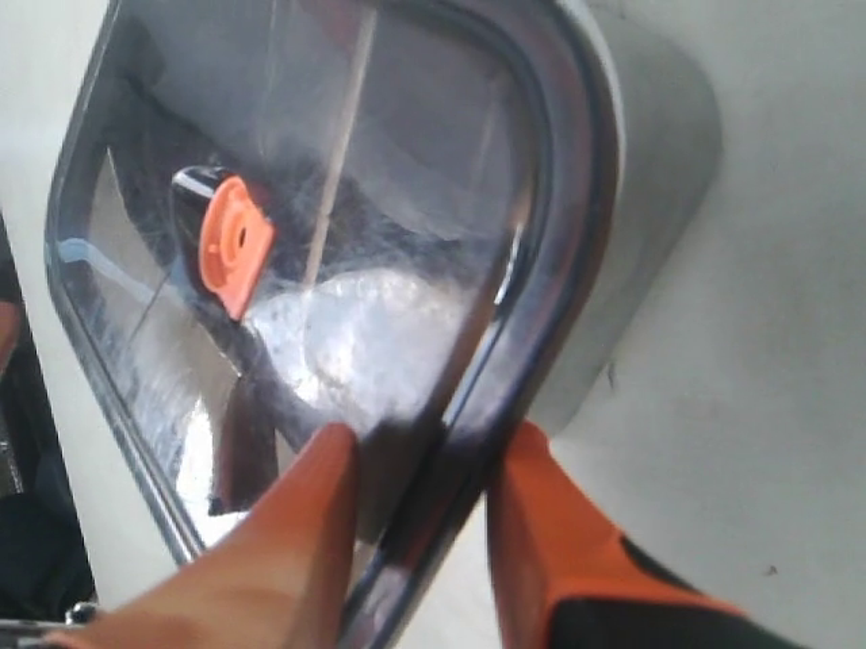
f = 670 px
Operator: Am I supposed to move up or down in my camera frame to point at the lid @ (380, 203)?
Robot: That's a move up.
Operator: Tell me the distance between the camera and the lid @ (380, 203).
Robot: The lid @ (380, 203) sits about 13.4 cm away.
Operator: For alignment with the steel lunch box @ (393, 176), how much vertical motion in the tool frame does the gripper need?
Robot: Should be 4.8 cm up.
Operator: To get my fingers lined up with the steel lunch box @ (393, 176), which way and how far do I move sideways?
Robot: Roughly 0.7 cm left.
